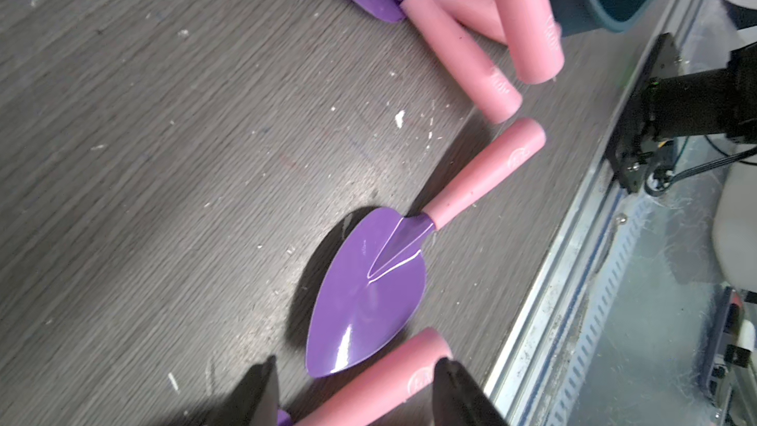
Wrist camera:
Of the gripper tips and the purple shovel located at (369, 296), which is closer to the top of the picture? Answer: the purple shovel located at (369, 296)
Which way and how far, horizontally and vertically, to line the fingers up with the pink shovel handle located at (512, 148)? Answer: 11.1 cm to the right, 0.2 cm up
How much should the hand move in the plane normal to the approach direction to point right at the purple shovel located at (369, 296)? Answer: 1.3 cm to the right, 6.5 cm down
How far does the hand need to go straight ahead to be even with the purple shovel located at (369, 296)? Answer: roughly 10.0 cm
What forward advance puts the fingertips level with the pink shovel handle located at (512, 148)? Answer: roughly 16.0 cm
